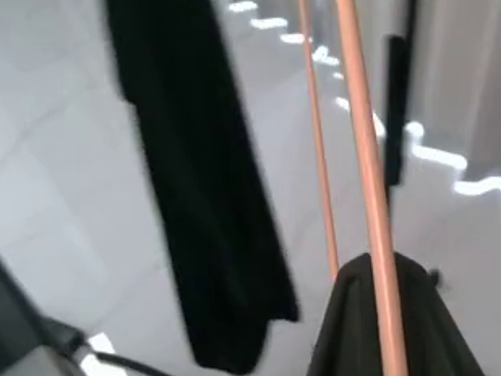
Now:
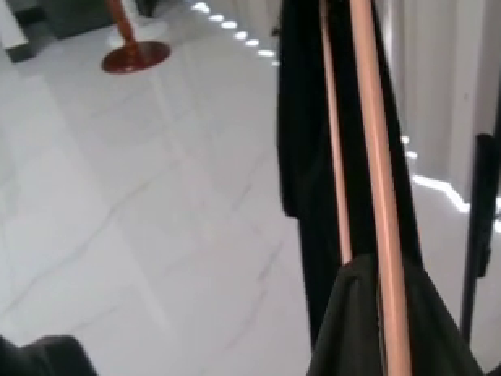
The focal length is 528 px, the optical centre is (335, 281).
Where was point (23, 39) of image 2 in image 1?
out of view
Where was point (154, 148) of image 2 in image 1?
[68, 67]
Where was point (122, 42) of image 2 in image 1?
out of view
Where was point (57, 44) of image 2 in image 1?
out of view
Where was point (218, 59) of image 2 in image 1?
out of view
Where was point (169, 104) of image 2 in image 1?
[82, 19]
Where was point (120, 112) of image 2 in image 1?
[27, 28]
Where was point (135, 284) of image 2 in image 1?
[54, 209]
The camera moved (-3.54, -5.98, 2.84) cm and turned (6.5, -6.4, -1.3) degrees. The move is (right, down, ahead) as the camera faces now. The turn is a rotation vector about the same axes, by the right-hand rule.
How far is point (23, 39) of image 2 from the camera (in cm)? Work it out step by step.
In image 1: out of view, so can't triangulate
Depth by eye: about 294.3 cm
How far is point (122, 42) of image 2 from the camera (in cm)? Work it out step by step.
In image 1: out of view, so can't triangulate
Depth by eye: about 292.0 cm
